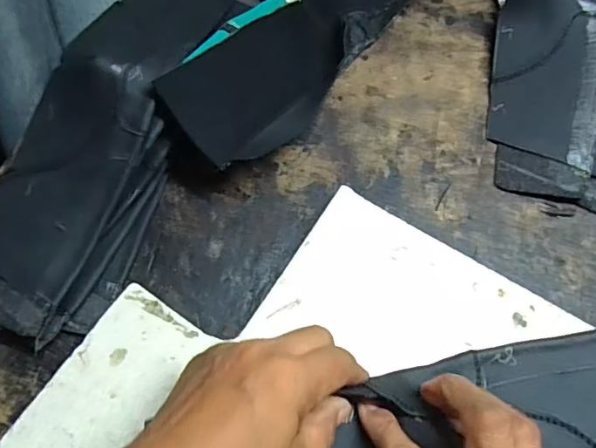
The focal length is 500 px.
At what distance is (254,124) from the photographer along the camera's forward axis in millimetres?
359

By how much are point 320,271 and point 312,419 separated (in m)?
0.10

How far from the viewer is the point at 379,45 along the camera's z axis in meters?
0.43

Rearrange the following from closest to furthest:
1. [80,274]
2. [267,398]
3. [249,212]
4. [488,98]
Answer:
[267,398] < [80,274] < [249,212] < [488,98]

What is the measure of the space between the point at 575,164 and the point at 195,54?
28.4 centimetres

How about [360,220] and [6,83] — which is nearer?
[360,220]

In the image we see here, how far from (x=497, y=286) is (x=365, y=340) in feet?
0.30

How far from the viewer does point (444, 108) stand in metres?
0.41

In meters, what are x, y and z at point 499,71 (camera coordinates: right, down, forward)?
(0.166, -0.127, 0.412)

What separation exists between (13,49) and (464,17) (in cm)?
44.4

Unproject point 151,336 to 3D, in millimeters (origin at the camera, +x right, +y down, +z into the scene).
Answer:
(-91, 68, 312)

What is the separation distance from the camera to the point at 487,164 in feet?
1.26

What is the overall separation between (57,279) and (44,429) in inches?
3.38

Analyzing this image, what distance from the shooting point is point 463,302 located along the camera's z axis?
12.66 inches

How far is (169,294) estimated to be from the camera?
342mm

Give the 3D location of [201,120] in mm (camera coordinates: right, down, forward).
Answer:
(-66, -71, 332)

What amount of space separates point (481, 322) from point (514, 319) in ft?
0.07

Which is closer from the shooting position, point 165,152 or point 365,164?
point 165,152

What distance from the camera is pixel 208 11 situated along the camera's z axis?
395 millimetres

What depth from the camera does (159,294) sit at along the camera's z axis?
0.34 metres

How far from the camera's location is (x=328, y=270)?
33.0 centimetres

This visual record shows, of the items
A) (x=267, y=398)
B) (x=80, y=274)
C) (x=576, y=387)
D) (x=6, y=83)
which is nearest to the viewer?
(x=267, y=398)

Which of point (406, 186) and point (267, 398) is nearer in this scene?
point (267, 398)
